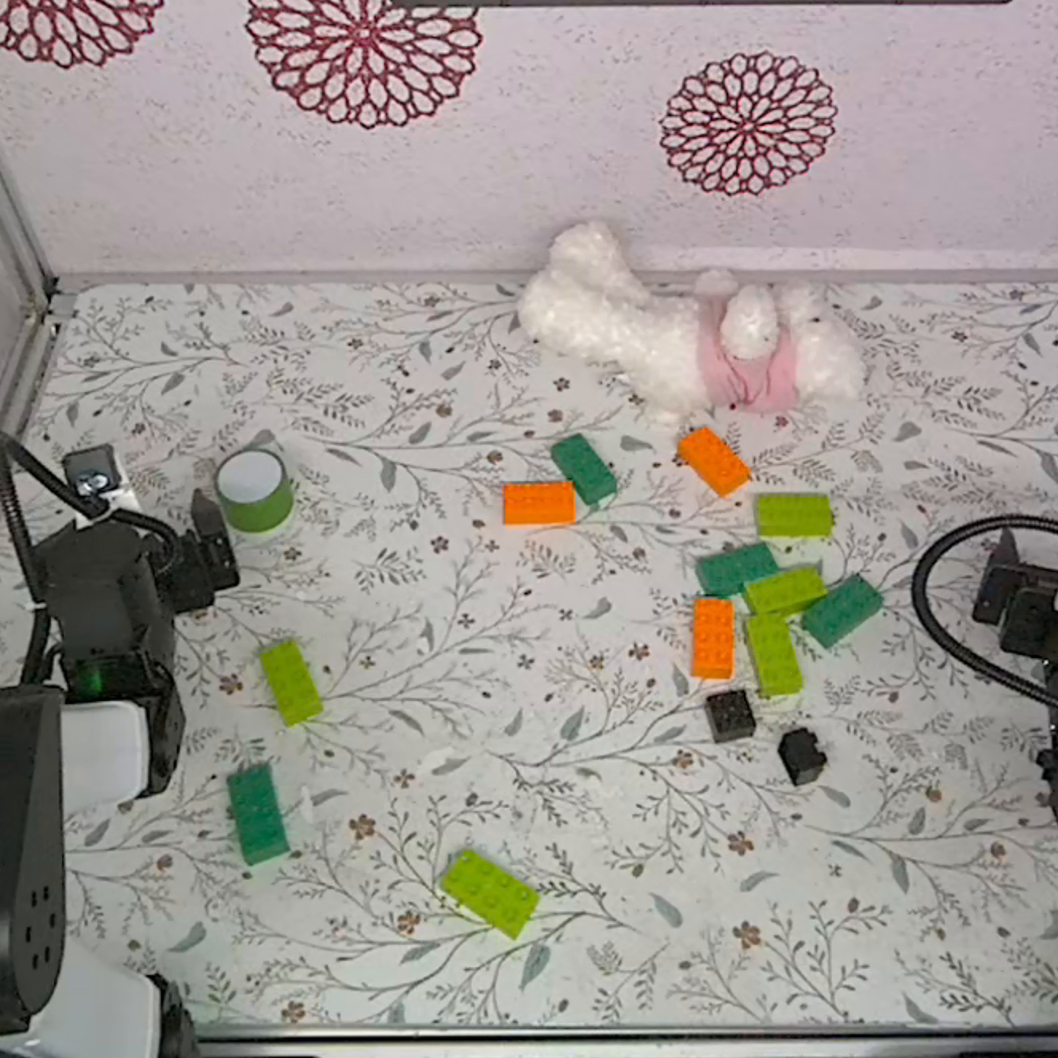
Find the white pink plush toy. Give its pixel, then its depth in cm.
(713, 344), 104.7 cm
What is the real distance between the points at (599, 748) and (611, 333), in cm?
35.5
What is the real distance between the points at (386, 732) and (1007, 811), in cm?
47.5
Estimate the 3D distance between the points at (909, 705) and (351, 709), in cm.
44.4
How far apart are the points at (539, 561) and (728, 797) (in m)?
0.251
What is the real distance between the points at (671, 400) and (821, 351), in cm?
14.1
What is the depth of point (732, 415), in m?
1.134
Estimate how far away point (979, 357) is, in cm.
117.7
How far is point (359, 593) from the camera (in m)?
1.004
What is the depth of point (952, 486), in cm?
107.9
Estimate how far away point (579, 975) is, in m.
0.815
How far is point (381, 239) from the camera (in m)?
1.247
